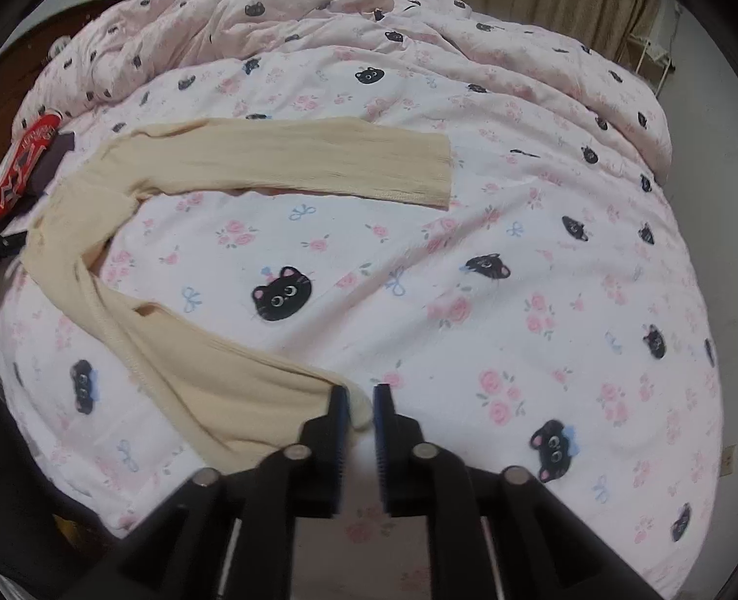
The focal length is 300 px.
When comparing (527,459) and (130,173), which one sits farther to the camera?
(130,173)

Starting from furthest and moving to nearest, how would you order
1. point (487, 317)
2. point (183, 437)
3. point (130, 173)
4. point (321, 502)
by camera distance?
point (130, 173) → point (487, 317) → point (183, 437) → point (321, 502)

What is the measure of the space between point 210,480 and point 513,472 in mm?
80

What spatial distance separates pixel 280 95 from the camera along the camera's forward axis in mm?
279

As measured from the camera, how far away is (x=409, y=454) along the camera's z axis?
0.075m

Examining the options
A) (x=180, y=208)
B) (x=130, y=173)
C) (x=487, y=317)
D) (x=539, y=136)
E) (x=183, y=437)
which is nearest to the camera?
(x=183, y=437)

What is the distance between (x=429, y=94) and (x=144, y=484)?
42.0cm

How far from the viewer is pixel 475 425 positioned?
0.128 meters

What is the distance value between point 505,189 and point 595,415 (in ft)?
0.614

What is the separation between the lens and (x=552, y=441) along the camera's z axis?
0.123 meters

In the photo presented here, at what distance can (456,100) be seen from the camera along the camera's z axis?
10.75 inches

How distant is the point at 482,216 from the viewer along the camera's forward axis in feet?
0.652

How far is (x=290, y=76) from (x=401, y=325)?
331mm

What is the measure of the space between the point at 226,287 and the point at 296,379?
72mm

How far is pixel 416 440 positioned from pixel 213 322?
122 mm

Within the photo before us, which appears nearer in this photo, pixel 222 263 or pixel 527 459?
pixel 527 459

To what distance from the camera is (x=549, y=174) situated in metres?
0.243

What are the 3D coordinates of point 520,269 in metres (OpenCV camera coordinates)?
(0.098, -0.021, 0.176)

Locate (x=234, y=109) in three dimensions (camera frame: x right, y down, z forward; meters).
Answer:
(-0.160, -0.234, 0.283)

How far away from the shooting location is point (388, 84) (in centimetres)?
27.8

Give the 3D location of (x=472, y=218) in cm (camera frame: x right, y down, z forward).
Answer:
(7.1, -5.6, 19.3)

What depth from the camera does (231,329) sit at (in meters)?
0.146

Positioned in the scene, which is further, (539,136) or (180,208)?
(539,136)
